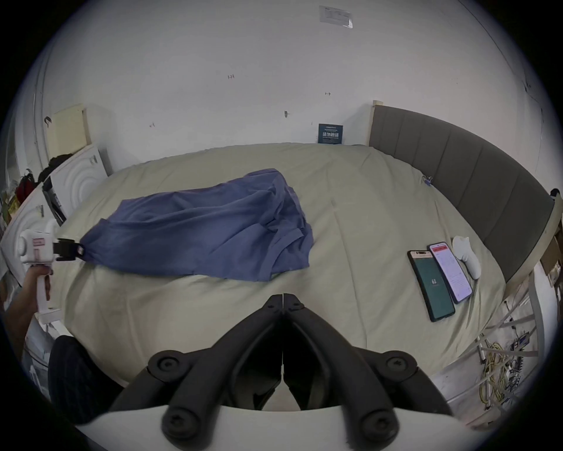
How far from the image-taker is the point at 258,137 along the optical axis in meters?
1.010

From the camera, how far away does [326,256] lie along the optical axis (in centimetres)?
30.1

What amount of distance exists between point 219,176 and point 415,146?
86.6 cm

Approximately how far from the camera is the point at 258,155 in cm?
74.4

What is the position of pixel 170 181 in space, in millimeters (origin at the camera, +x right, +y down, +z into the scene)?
(-458, -181, 571)

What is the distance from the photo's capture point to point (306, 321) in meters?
0.074

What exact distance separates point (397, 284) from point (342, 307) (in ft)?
0.397

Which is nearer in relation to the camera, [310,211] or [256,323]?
[256,323]

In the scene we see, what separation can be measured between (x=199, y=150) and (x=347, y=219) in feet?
3.634

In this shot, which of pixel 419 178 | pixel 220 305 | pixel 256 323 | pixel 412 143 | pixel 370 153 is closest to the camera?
pixel 256 323

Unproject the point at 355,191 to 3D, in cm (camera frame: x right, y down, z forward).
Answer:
(22.3, -10.3, 46.7)

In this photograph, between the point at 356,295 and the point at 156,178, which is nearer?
the point at 356,295

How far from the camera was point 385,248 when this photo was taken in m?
0.308

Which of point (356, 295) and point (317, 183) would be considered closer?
point (356, 295)

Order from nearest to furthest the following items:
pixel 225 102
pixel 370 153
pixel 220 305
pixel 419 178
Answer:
pixel 220 305, pixel 419 178, pixel 370 153, pixel 225 102

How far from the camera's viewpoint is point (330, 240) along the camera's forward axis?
1.087 ft

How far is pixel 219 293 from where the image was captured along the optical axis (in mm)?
244

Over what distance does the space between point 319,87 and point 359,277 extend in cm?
111.7

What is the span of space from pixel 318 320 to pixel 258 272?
0.204m

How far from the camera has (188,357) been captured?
4.8 centimetres

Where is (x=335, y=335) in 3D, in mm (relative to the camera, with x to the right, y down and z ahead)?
(24, 49, 62)

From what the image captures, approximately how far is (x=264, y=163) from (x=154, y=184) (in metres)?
0.493

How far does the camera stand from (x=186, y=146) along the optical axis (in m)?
0.985
